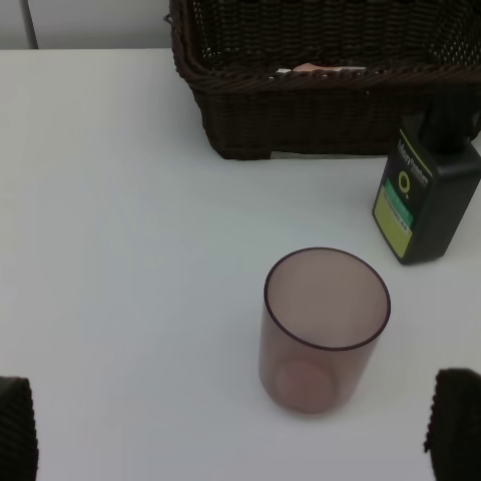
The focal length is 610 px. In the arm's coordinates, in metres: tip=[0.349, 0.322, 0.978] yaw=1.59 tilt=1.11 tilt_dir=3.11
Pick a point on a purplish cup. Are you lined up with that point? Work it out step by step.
Purplish cup: at (326, 331)
Spot straight below the gripper: below the picture
Offset right in the picture: about 0.092 m
Offset up in the picture: about 0.154 m
Picture right, in the arm's axes = (cos(yaw), sin(yaw)) = (cos(1.59), sin(1.59)) = (-0.019, 1.000)
Picture up, in the arm's axes = (-sin(yaw), cos(yaw)) = (-1.000, -0.019)
Move = offset right * picture right + offset up * picture up = 0.092 * (-0.019, 1.000) + 0.154 * (-1.000, -0.019) = (-0.156, 0.089) m
New position = tip + move = (0.349, 0.322) + (-0.156, 0.089) = (0.193, 0.411) m
Distance to move = sqrt((-0.156)^2 + 0.089^2) = 0.180 m
Lined up (within 0.02 m)? 0.180 >= 0.02, so no
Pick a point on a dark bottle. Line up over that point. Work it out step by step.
Dark bottle: at (427, 191)
Spot straight below the gripper: below the picture
Offset right in the picture: about 0.155 m
Offset up in the picture: about 0.227 m
Picture right, in the arm's axes = (cos(yaw), sin(yaw)) = (cos(1.59), sin(1.59)) = (-0.019, 1.000)
Picture up, in the arm's axes = (-sin(yaw), cos(yaw)) = (-1.000, -0.019)
Move = offset right * picture right + offset up * picture up = 0.155 * (-0.019, 1.000) + 0.227 * (-1.000, -0.019) = (-0.230, 0.151) m
New position = tip + move = (0.349, 0.322) + (-0.230, 0.151) = (0.119, 0.473) m
Distance to move = sqrt((-0.230)^2 + 0.151^2) = 0.275 m
Lined up before the move (within 0.02 m)? 0.275 >= 0.02, so no
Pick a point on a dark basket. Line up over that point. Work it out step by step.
Dark basket: at (230, 111)
Spot straight below the gripper: below the picture
Offset right in the picture: about 0.030 m
Offset up in the picture: about 0.330 m
Picture right, in the arm's axes = (cos(yaw), sin(yaw)) = (cos(1.59), sin(1.59)) = (-0.019, 1.000)
Picture up, in the arm's axes = (-sin(yaw), cos(yaw)) = (-1.000, -0.019)
Move = offset right * picture right + offset up * picture up = 0.030 * (-0.019, 1.000) + 0.330 * (-1.000, -0.019) = (-0.331, 0.024) m
New position = tip + move = (0.349, 0.322) + (-0.331, 0.024) = (0.018, 0.346) m
Distance to move = sqrt((-0.331)^2 + 0.024^2) = 0.332 m
Lined up before the move (within 0.02 m)? 0.332 >= 0.02, so no
